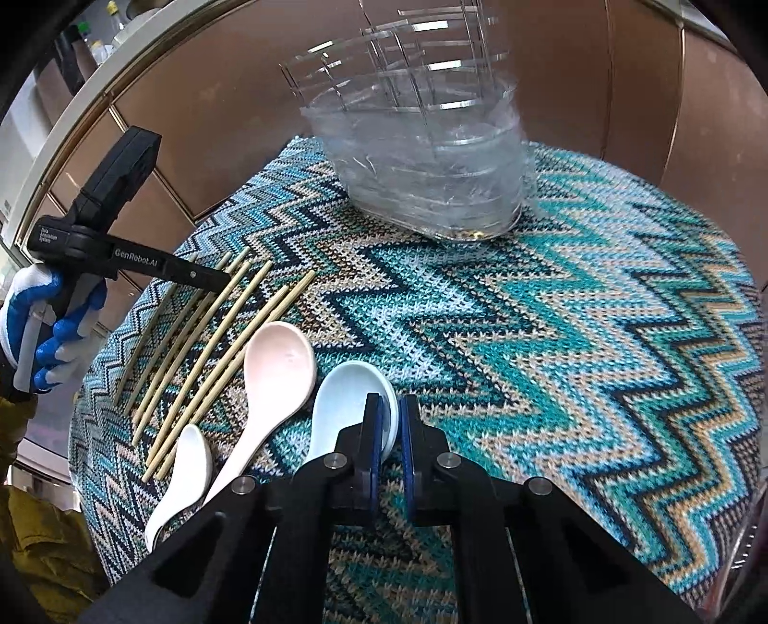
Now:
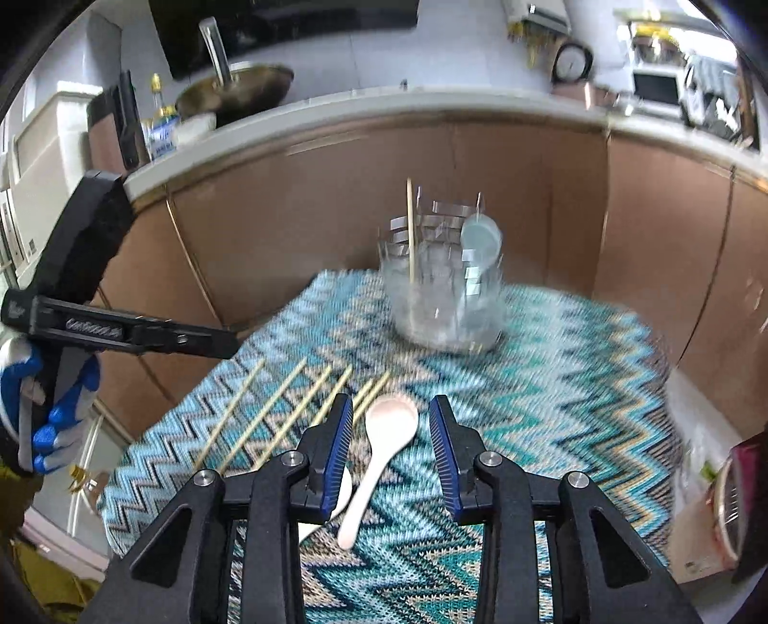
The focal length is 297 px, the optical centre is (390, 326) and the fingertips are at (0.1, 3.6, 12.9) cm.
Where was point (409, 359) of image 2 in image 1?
[352, 249]
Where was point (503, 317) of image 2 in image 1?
[526, 192]
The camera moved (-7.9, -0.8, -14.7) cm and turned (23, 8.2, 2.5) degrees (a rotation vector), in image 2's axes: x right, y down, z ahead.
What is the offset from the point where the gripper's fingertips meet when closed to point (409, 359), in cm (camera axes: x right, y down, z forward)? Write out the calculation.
In image 1: (352, 249)
Lens distortion: small
Corrected for the turn = (352, 249) rotated by (-23, -8.2, -2.5) degrees = (308, 373)
Shift in x = 308 - 409 = -101 px
Pixels from centre = 308 - 390 = -82 px
Depth = (focal length · move right - pixels from centre · move ahead) / shift = (297 · (-7.9) - (-82) · (-14.7)) / (-101) = (-2346.3 - 1205.4) / (-101) = -3551.7 / (-101) = 35.2 cm
Right of the camera = (x - centre x) · depth / focal length = (409 - 390) · 35.2 / 297 = 2.3 cm
Down from the camera = (y - centre y) · depth / focal length = (359 - 326) · 35.2 / 297 = 3.9 cm
From the fingertips = (right, down, depth) - fingertips = (2.3, 3.9, 35.2) - (0.1, 3.6, 12.9) = (2.2, 0.3, 22.3) cm
Between the fingers? no
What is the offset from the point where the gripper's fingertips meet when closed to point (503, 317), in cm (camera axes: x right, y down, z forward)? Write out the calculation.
In image 1: (526, 192)
Lens distortion: large, but it has little effect on this depth
Corrected for the turn = (526, 192) rotated by (-23, -8.2, -2.5) degrees = (465, 319)
Shift in x = 465 - 503 = -38 px
Pixels from centre = 465 - 390 = 75 px
Depth = (focal length · move right - pixels from centre · move ahead) / shift = (297 · (-7.9) - 75 · (-14.7)) / (-38) = (-2346.3 - (-1102.5)) / (-38) = -1243.8 / (-38) = 32.7 cm
Right of the camera ≈ 13.0 cm
Down from the camera ≈ -1.1 cm
From the fingertips = (right, down, depth) - fingertips = (13.0, -1.1, 32.7) - (0.1, 3.6, 12.9) = (12.9, -4.7, 19.8) cm
Between the fingers? no
